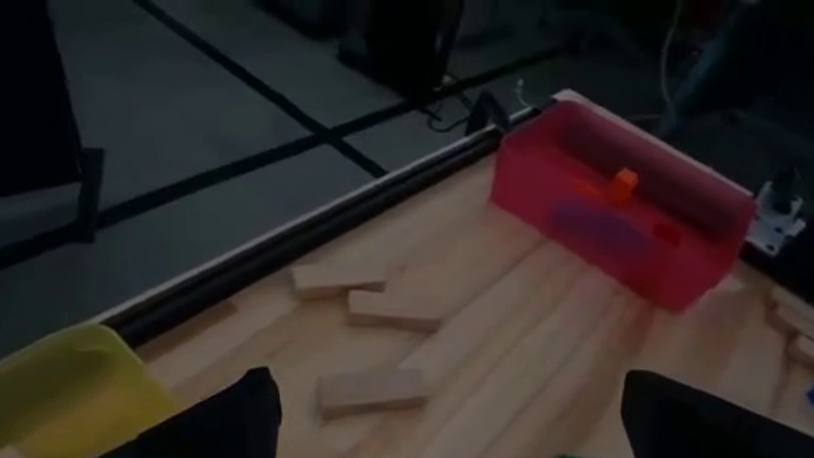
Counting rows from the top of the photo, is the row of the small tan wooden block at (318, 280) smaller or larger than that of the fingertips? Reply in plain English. The row number is smaller for the small tan wooden block at (318, 280).
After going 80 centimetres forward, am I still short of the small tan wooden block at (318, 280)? No
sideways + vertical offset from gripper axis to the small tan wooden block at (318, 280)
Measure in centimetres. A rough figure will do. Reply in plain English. To center the small tan wooden block at (318, 280) on the tool axis, the gripper moves 9 centimetres left and 8 centimetres down.
